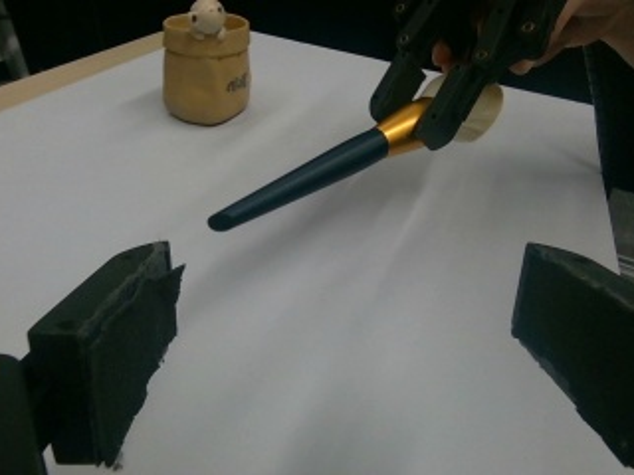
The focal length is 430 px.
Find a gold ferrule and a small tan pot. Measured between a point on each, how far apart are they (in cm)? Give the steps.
Gold ferrule: at (395, 127), depth: about 22.4 cm
Small tan pot: at (207, 64), depth: about 35.1 cm
Difference across the image: about 15.4 cm
Depth difference = 35.1 - 22.4 = 12.7 cm
Distance = sqrt(difference across the image^2 + depth difference^2) = sqrt(15.4^2 + 12.7^2) = 20.0 cm
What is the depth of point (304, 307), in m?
0.24
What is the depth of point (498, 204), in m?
0.33
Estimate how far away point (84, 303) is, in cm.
6.8
